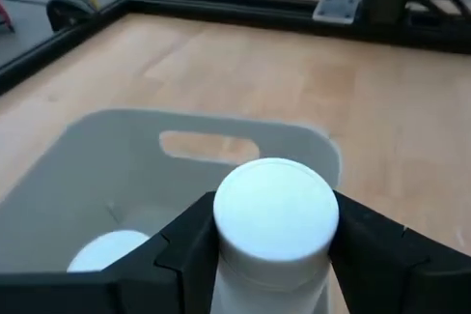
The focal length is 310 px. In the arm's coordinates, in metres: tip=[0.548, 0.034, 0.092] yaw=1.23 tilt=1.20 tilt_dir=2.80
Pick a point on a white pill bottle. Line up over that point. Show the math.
White pill bottle: pixel (276, 210)
Where the gripper would land: (268, 200)
Gap right in the image ≈ 0.000 m
Gap up in the image ≈ -0.018 m
Image right, in the arm's axes = (cos(yaw), sin(yaw)) = (cos(1.23), sin(1.23)) = (0.334, 0.942)
Image up, in the arm's axes = (-sin(yaw), cos(yaw)) = (-0.942, 0.334)
Move = gap right * image right + gap up * image up = 0.000 * (0.334, 0.942) + (-0.018) * (-0.942, 0.334) = (0.017, -0.006) m
New position = tip + move = (0.548, 0.034) + (0.017, -0.006) = (0.565, 0.028) m
Length of the move = sqrt(0.017^2 + (-0.006)^2) = 0.018 m
Lined up before the move (within 0.02 m)? 0.018 < 0.02, so yes
